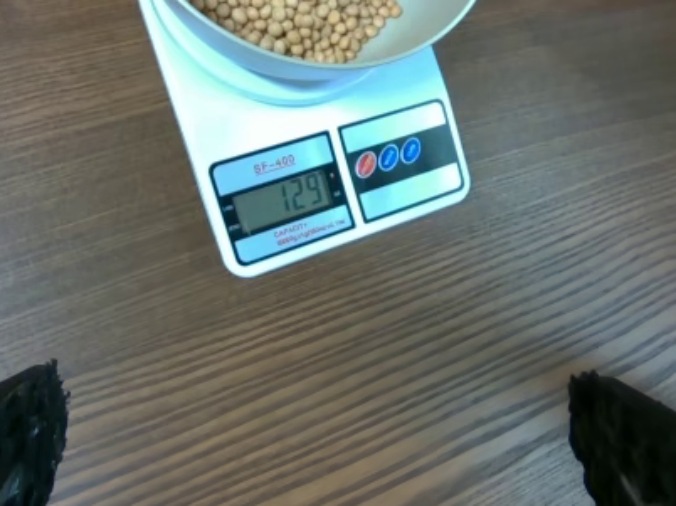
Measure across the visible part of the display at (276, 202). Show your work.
Actual span ≈ 5.1 cm
Opposite edges: (238, 216), (327, 186)
Apparent span = sqrt((327 - 238)^2 + (216 - 186)^2) = 94 px
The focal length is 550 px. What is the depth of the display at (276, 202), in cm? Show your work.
Distance = focal length * actual span / apparent span = 550 * 5.1 / 94 = 29.8 cm
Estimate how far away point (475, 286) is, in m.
0.336
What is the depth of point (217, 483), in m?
0.283
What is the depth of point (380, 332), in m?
0.316
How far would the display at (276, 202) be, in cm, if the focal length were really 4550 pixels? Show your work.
Distance = focal length * actual span / apparent span = 4550 * 5.1 / 94 = 246.9 cm
